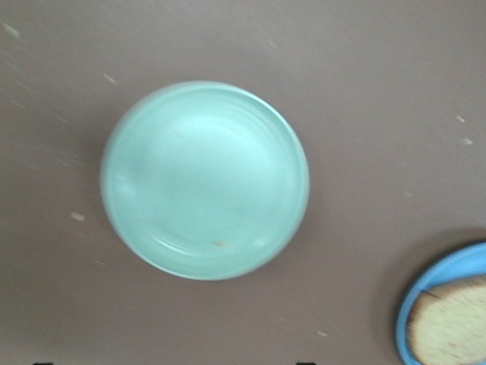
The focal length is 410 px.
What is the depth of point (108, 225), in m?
0.44
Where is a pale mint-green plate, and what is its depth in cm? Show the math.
Location: (204, 173)
Opposite edges: (101, 180), (308, 180)
Span in pixels = 308 − 101 = 207 px
Real span ≈ 20.6 cm
Depth = focal length × real span ÷ span in pixels = 410 × 20.6 ÷ 207 = 40.8 cm
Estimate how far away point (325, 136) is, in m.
0.41
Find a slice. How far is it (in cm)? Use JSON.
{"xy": [468, 322], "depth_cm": 45.3}
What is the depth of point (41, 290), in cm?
46.6
